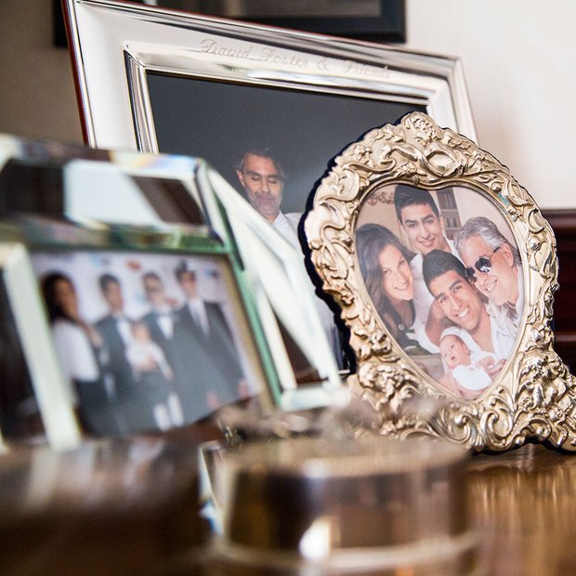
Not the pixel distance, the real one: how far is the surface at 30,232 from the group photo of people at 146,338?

84mm

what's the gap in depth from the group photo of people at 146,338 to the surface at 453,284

200mm

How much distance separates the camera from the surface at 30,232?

674mm

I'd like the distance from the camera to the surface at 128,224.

707mm

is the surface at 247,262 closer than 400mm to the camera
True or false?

False

